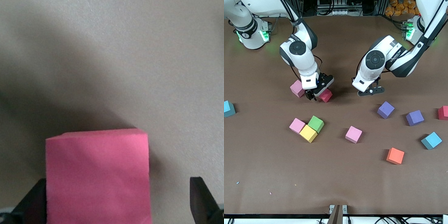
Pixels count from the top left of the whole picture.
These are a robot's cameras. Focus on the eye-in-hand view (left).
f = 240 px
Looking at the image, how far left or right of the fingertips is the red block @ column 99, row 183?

About 1.1 cm left.

